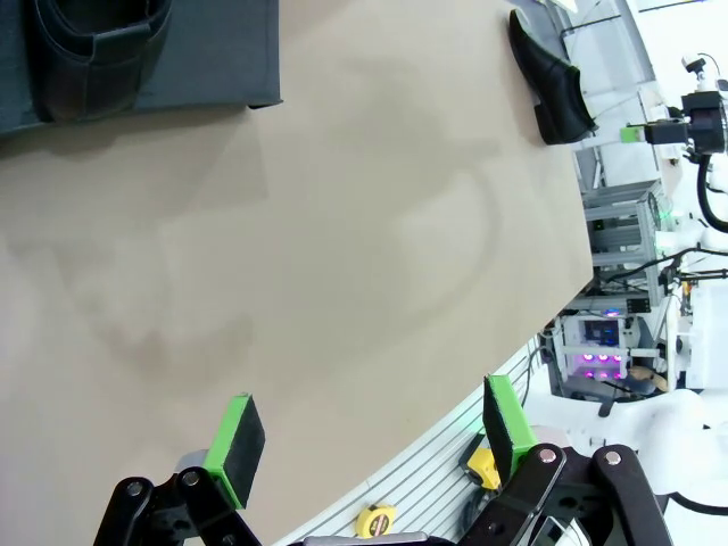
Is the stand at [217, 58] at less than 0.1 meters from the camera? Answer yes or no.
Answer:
no
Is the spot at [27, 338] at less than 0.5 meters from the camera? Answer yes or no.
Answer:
yes
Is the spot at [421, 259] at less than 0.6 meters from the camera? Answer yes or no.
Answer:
yes
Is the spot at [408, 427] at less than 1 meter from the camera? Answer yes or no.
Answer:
yes
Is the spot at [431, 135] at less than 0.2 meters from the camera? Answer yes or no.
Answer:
no
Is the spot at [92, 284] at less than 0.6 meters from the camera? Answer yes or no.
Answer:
yes
